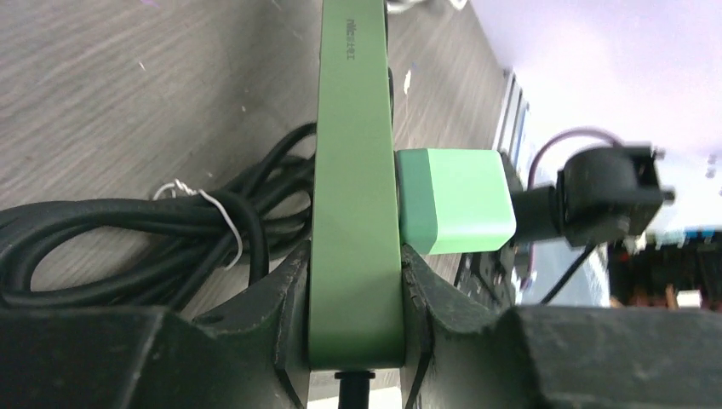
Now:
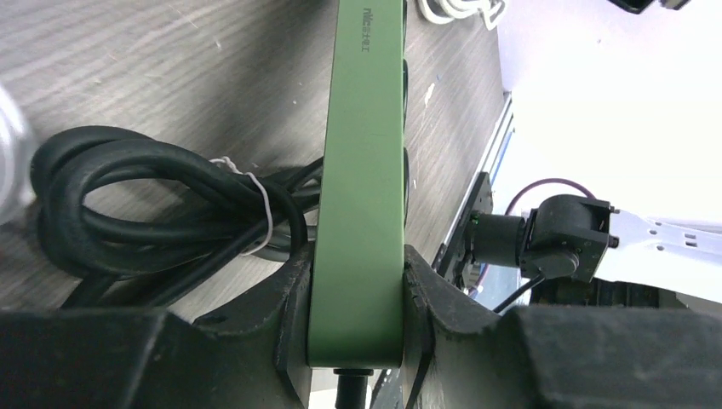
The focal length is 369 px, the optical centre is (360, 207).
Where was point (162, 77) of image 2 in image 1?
[83, 103]
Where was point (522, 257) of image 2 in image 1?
[563, 227]
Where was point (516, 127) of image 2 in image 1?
[529, 102]
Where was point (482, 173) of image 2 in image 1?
[500, 153]
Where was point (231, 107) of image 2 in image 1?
[169, 122]
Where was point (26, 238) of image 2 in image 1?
out of view
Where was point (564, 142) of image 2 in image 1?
[586, 102]
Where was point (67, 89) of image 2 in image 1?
out of view
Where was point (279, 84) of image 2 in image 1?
[221, 94]
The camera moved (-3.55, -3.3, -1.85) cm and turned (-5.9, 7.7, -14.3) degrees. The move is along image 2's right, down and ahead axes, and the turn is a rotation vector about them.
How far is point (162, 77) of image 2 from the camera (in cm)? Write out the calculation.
In image 1: (83, 103)
Lens distortion: small
Corrected for the turn = (83, 103) rotated by (5.9, -7.7, 14.3) degrees = (27, -39)
Parallax in x = 27 - 162 = -135 px
Pixels from centre = 27 - 360 = -333 px
Depth = (focal length * move right - pixels from centre * move ahead) / parallax = (369 * (-3.55) - (-333) * (-1.85)) / (-135) = (-1309.95 - 616.05) / (-135) = -1926 / (-135) = 14.3 cm
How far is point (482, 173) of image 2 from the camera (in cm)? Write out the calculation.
In image 1: (500, 153)
Lens distortion: small
Corrected for the turn = (500, 153) rotated by (5.9, -7.7, 14.3) degrees = (461, 147)
Parallax in y = 147 - 173 = -26 px
Pixels from centre = 147 - 207 = -60 px
Depth = (focal length * move down - pixels from centre * move ahead) / parallax = (369 * (-3.3) - (-60) * (-1.85)) / (-26) = (-1217.7 - 111) / (-26) = -1328.7 / (-26) = 51.1 cm
